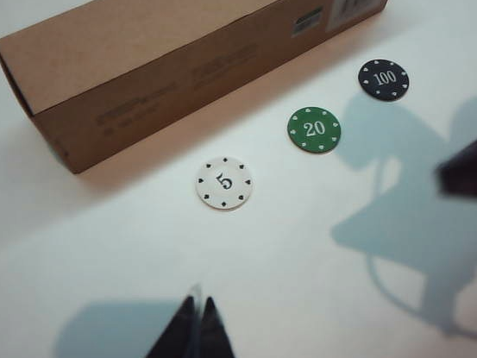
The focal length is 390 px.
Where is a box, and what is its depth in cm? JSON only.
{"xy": [103, 73], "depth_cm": 22.1}
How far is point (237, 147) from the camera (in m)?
0.278
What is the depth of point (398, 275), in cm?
24.0
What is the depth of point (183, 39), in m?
0.235
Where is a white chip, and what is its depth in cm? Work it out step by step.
Pixel: (223, 180)
Edge pixels: (196, 183), (252, 183)
Size in the image = 252 - 196 = 56 px
Actual size ~ 3.8 cm
Distance from the camera = focal length * actual size / size in the image = 390 * 3.8 / 56 = 26.5 cm
